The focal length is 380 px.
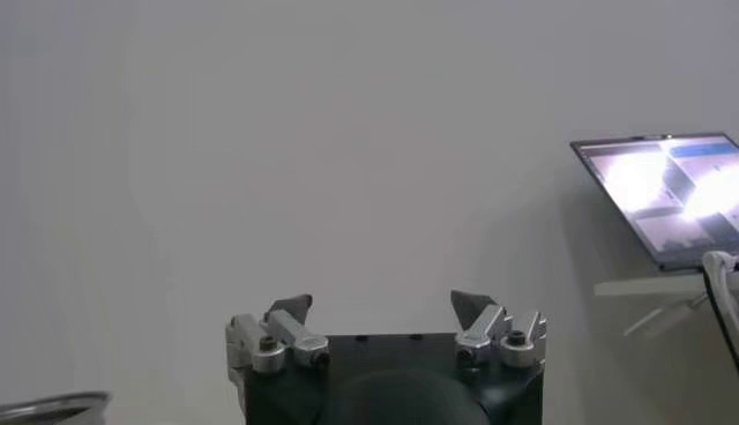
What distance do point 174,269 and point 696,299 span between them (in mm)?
715

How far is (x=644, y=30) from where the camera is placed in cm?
86.2

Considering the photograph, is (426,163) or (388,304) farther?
(426,163)

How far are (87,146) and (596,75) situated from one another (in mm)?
964

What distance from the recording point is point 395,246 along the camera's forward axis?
648 millimetres

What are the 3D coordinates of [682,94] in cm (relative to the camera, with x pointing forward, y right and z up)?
(85.0, 69.2, 27.5)

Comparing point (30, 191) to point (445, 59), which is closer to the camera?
point (30, 191)

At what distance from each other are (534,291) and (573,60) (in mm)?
501

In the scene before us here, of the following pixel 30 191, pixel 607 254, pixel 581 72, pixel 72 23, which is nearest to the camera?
pixel 30 191

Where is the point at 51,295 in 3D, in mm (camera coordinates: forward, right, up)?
(535, -455, -110)

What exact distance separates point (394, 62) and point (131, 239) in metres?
0.536

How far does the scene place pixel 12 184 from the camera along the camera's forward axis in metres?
0.553

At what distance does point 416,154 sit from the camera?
691 mm

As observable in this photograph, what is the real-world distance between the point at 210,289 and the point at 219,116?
0.923 ft

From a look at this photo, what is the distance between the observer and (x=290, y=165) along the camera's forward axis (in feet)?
2.096

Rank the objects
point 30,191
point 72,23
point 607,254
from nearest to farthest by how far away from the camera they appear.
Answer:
point 30,191
point 72,23
point 607,254

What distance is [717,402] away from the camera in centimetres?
66.2

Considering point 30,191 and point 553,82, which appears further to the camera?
point 553,82

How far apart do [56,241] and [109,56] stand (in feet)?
1.001

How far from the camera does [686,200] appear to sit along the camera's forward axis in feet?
2.119

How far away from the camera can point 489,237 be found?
0.686 metres

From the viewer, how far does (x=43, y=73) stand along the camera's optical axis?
0.590 m

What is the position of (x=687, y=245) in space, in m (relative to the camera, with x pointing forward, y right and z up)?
(0.572, 0.473, -0.043)
